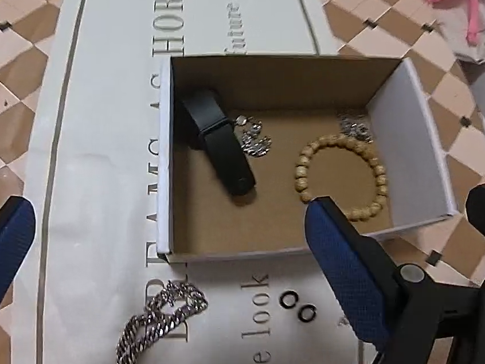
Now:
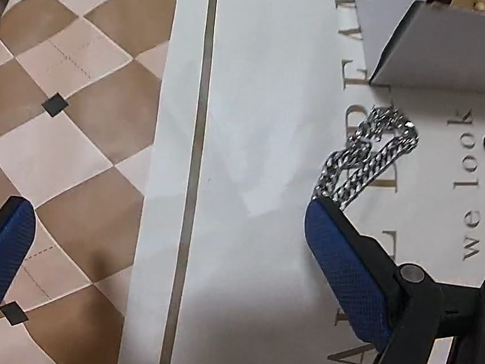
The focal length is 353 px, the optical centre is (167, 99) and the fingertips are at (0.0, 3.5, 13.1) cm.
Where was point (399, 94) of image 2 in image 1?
[194, 268]
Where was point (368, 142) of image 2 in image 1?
[161, 308]
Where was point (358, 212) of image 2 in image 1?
[152, 356]
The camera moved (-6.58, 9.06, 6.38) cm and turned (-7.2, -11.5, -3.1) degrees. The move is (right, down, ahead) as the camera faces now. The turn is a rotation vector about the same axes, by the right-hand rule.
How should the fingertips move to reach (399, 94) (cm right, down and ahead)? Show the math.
In image 1: (194, 268)
Lens distortion: too large to triangulate
Depth: about 15.9 cm
Right of the camera: about 12.4 cm
Down from the camera: about -0.3 cm
From the fingertips = (right, down, depth) - fingertips = (12.4, -0.3, 15.9) - (0.0, 3.5, 13.1) = (12.4, -3.8, 2.8) cm
Between the fingers? no
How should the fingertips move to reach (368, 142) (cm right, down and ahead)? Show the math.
In image 1: (161, 308)
Lens distortion: too large to triangulate
Depth: about 15.2 cm
Right of the camera: about 9.9 cm
Down from the camera: about 2.1 cm
From the fingertips = (right, down, depth) - fingertips = (9.9, 2.1, 15.2) - (0.0, 3.5, 13.1) = (9.9, -1.4, 2.1) cm
Between the fingers? no
